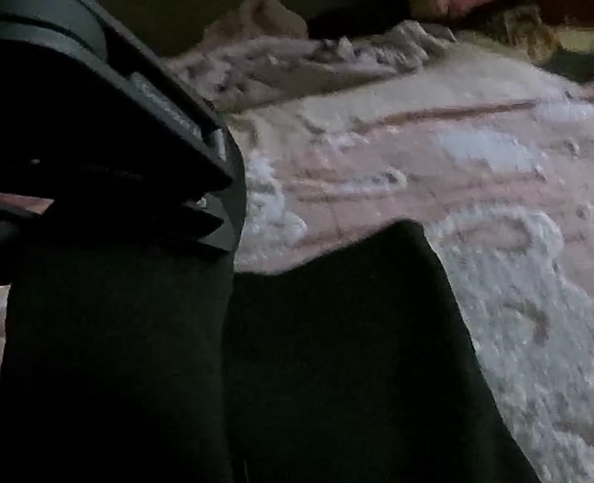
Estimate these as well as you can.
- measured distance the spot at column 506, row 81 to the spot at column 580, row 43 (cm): 89.5
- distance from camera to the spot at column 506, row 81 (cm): 75.2
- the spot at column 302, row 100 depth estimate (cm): 88.8
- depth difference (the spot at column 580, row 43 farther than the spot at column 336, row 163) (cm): 80.5
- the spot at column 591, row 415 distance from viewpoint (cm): 16.7
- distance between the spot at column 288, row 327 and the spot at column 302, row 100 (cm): 70.9
